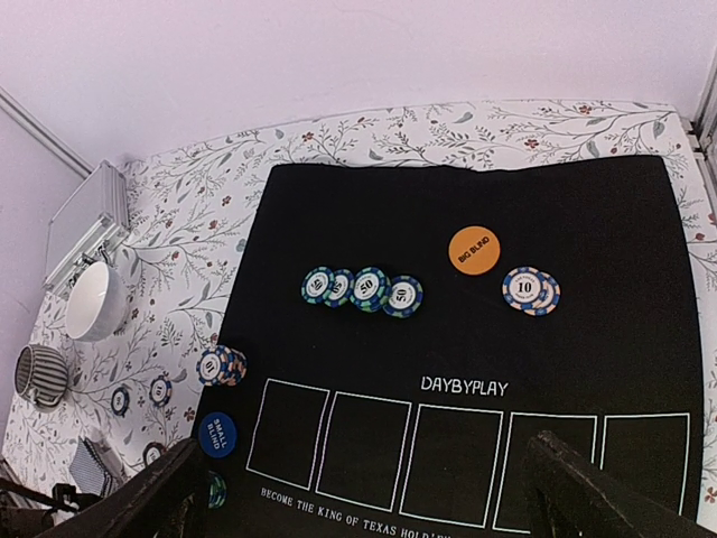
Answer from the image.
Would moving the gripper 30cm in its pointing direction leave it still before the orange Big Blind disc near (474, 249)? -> No.
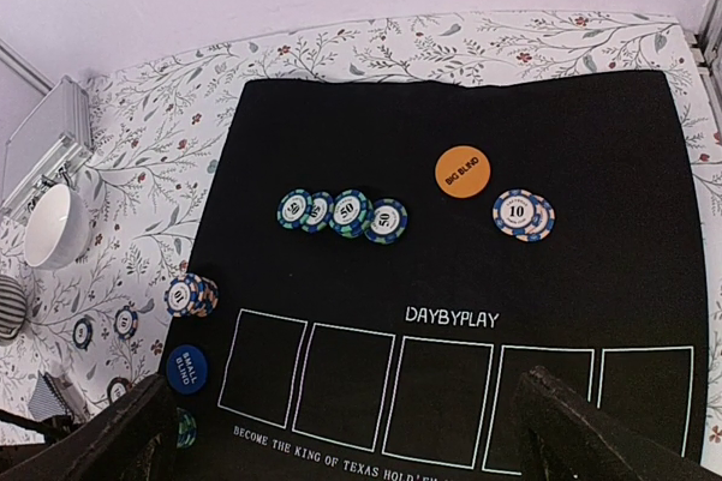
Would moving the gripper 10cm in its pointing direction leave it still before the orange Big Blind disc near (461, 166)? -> Yes.
